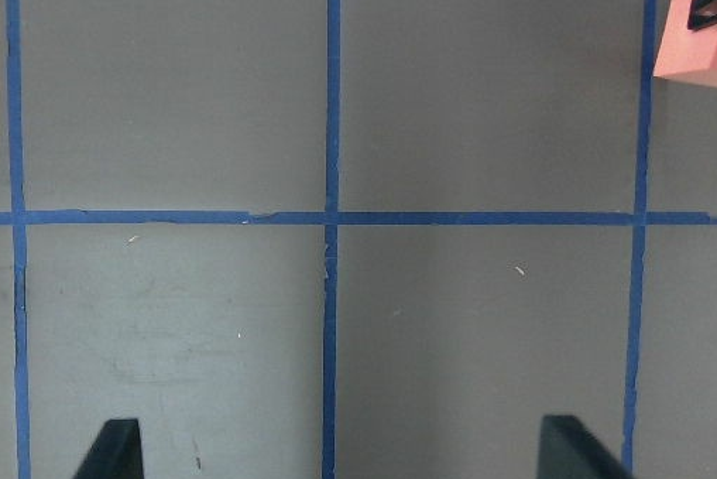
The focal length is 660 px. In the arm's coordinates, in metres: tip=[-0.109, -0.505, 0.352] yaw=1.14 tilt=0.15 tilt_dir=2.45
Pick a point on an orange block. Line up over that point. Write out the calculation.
Orange block: at (696, 58)
Going straight down, the gripper lands at: (300, 292)
Offset right in the picture ≈ 0.253 m
Offset up in the picture ≈ 0.155 m
Picture right, in the arm's axes = (cos(yaw), sin(yaw)) = (cos(1.14), sin(1.14)) = (0.418, 0.909)
Picture up, in the arm's axes = (-sin(yaw), cos(yaw)) = (-0.909, 0.418)
Move = offset right × picture right + offset up × picture up = 0.253 × (0.418, 0.909) + 0.155 × (-0.909, 0.418) = (-0.035, 0.295) m
Goal = tip + move = (-0.109, -0.505) + (-0.035, 0.295) = (-0.144, -0.210) m
Length of the move = √((-0.035)² + 0.295²) = 0.297 m
Already lined up (within 0.02 m)? 0.297 ≥ 0.02, so no
